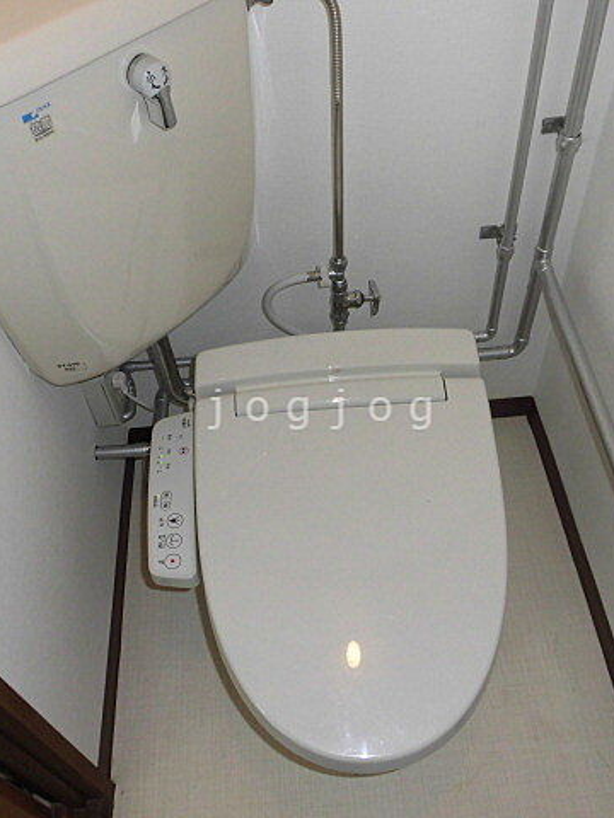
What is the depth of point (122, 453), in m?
1.357
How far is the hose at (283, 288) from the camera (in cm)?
121.6
